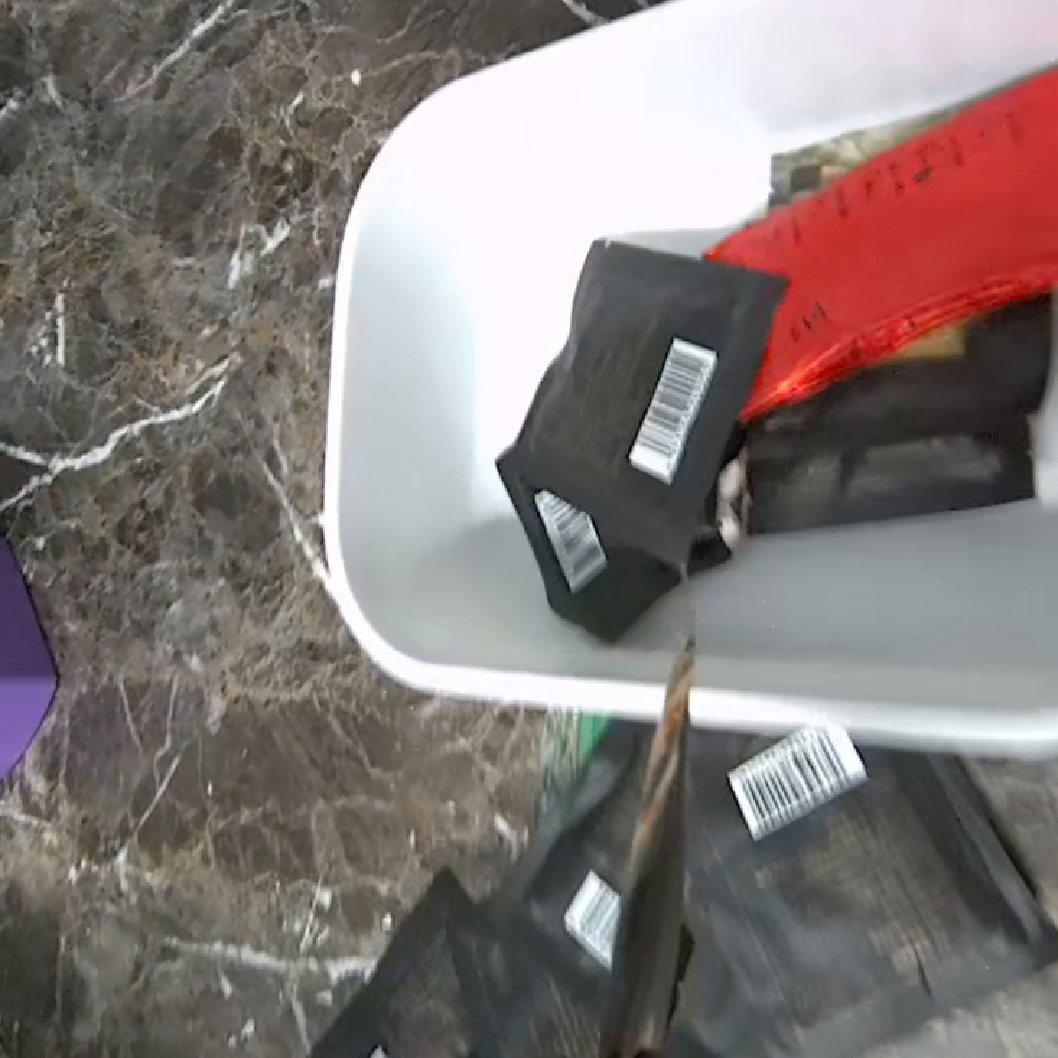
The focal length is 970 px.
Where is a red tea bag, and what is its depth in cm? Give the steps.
Location: (1006, 202)
Endpoints: (881, 153), (957, 320)
Size in the image = √((957 − 881)² + (320 − 153)²) = 183 px
Physical size ≈ 4.6 cm
Depth = focal length × physical size ÷ size in the image = 970 × 4.6 ÷ 183 = 24.4 cm
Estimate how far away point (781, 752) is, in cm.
26.8
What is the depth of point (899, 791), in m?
0.251
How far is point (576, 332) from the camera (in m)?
0.308
